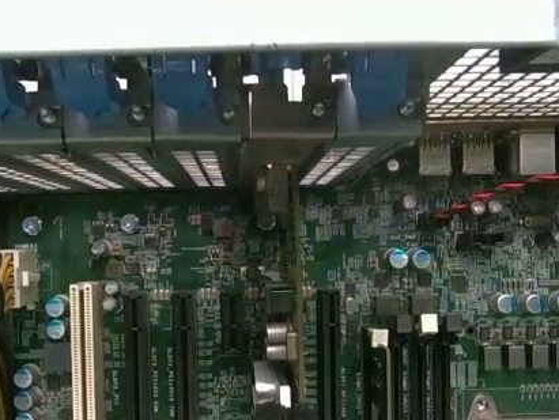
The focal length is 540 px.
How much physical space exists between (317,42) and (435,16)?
0.061ft

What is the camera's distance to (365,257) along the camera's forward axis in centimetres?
23.2

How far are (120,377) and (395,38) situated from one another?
188 millimetres

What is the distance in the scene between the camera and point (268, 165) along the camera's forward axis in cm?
16.4

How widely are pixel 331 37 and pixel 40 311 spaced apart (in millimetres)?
188

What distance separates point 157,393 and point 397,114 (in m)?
0.160

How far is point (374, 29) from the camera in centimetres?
8.4

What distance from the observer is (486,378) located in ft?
0.758

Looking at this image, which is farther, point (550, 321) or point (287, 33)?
point (550, 321)

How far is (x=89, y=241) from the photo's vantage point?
225 mm

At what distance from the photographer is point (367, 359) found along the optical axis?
22.7 centimetres

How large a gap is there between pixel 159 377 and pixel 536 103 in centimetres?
17.8

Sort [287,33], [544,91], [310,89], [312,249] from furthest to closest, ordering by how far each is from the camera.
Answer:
[312,249], [544,91], [310,89], [287,33]

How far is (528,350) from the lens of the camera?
0.231 meters

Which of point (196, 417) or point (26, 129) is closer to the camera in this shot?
point (26, 129)

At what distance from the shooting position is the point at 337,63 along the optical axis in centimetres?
12.1

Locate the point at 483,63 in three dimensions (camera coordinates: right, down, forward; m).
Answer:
(0.051, -0.037, 0.140)

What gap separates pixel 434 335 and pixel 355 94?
136 mm

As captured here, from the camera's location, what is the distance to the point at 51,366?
216 millimetres

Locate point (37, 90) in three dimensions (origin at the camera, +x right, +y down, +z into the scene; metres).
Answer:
(-0.054, -0.026, 0.118)

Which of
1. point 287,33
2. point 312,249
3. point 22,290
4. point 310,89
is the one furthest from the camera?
point 312,249

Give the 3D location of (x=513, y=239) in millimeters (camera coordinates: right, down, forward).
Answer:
(101, 13, 236)

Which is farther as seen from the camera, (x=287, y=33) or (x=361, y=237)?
(x=361, y=237)
